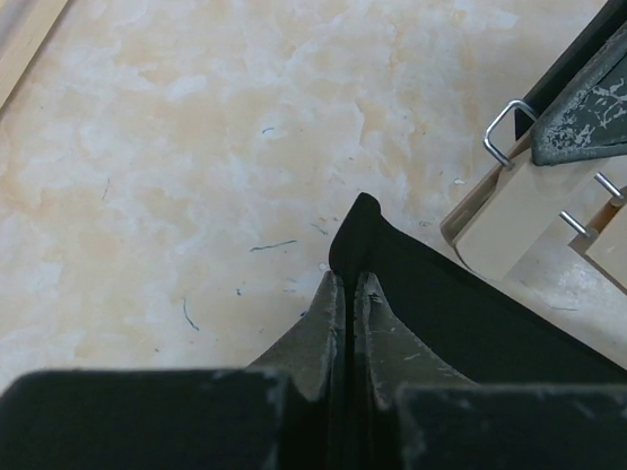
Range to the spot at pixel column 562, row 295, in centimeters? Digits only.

23.4

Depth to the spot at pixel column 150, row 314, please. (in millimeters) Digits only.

258

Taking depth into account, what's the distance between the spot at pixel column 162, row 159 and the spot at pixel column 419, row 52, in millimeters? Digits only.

158

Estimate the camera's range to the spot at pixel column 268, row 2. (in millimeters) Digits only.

294

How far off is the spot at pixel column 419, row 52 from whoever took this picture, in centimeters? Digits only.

27.4

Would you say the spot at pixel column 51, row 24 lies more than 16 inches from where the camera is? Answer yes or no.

No

